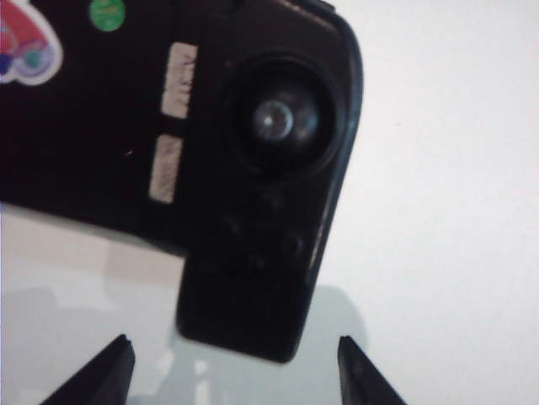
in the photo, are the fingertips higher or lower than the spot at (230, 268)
lower
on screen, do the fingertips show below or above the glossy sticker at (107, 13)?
below
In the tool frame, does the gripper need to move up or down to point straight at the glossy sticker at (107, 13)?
up
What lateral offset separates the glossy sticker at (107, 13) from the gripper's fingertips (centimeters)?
left by 4.0
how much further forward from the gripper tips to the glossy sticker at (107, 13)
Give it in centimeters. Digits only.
6.0
